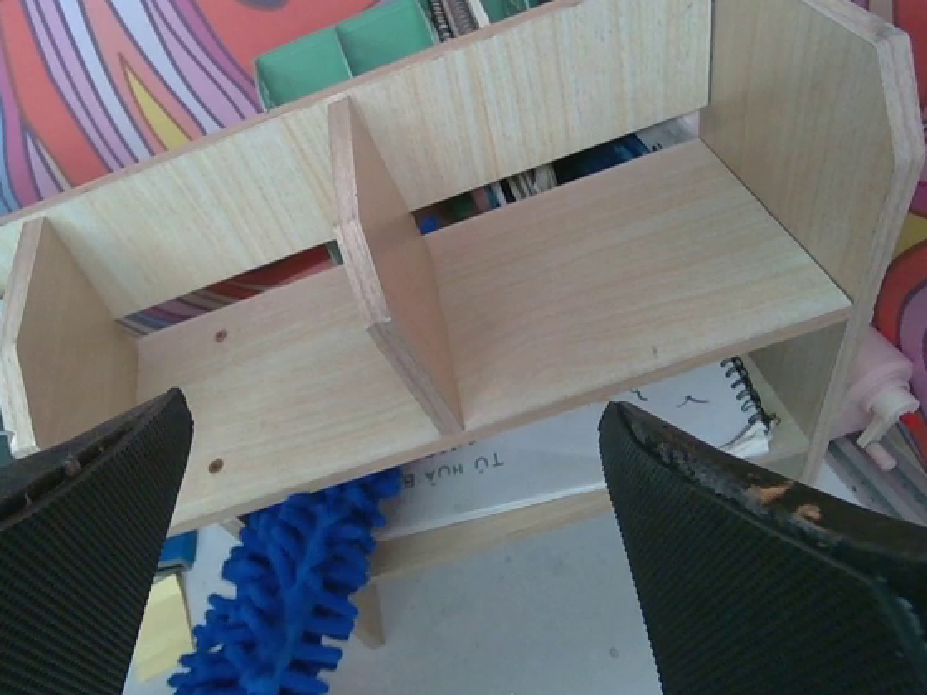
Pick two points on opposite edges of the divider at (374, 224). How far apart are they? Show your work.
True size ≈ 17.0 cm
Opposite edges: (332, 103), (447, 433)
Apparent size = √((447 - 332)² + (433 - 103)²) = 349 px
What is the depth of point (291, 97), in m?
0.630
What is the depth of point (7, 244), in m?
0.353
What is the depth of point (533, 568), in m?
0.512
